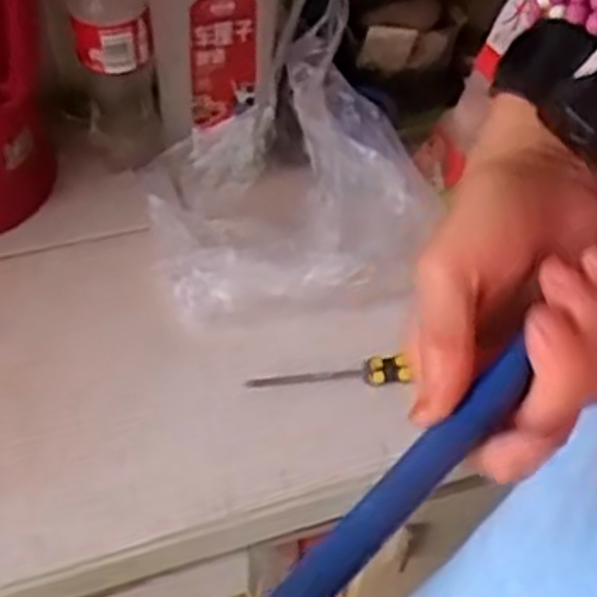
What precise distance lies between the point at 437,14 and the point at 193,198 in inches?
10.51

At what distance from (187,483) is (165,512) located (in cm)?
2.6

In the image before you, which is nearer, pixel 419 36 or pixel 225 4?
pixel 225 4

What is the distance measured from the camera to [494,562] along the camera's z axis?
630mm

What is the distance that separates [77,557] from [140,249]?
0.259m

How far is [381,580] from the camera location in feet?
3.313

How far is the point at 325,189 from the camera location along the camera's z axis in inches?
27.47

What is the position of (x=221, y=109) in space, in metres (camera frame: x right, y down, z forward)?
(-0.061, -0.151, 0.768)

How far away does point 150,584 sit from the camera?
68.3cm

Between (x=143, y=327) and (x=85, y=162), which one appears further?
(x=85, y=162)

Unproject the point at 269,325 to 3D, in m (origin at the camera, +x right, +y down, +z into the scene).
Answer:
(-0.023, 0.021, 0.750)

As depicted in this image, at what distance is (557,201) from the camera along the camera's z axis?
385 millimetres

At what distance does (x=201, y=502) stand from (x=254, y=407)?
0.088 metres

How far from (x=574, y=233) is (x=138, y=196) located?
0.492 metres

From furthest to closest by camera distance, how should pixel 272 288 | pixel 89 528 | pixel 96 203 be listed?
pixel 96 203, pixel 272 288, pixel 89 528

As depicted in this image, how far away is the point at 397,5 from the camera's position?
32.64 inches

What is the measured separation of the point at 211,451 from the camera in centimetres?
68.0

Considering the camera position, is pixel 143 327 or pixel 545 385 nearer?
pixel 545 385

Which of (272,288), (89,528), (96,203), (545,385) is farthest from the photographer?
(96,203)

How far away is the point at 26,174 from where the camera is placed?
77.2 cm

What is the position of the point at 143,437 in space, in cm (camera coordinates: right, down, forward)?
(-11.0, 9.8, 68.8)

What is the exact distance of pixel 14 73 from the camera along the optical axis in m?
0.699
